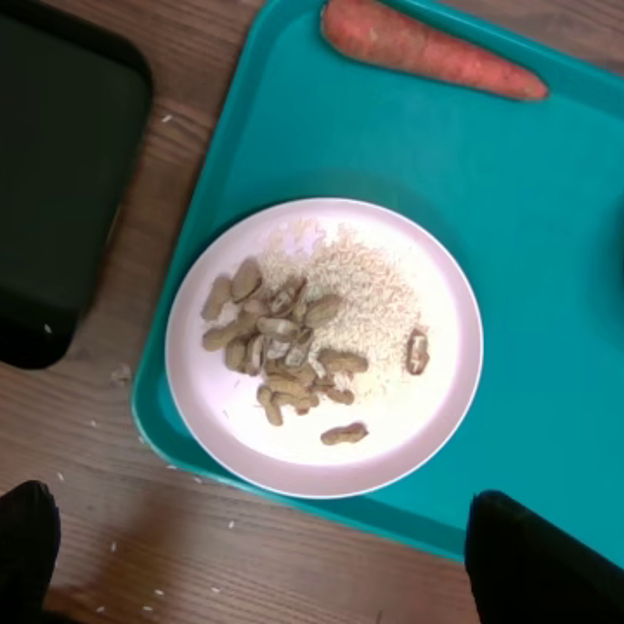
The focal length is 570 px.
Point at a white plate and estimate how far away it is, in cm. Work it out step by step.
Location: (274, 456)
Edge pixels: (167, 348), (482, 348)
Span in the image = 482 - 167 = 315 px
Real span ≈ 18.7 cm
Depth = focal length * real span / span in the image = 570 * 18.7 / 315 = 33.8 cm
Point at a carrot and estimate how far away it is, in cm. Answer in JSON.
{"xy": [371, 32], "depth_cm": 28.0}
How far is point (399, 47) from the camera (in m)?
0.285
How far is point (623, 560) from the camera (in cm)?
38.6
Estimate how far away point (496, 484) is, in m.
0.373
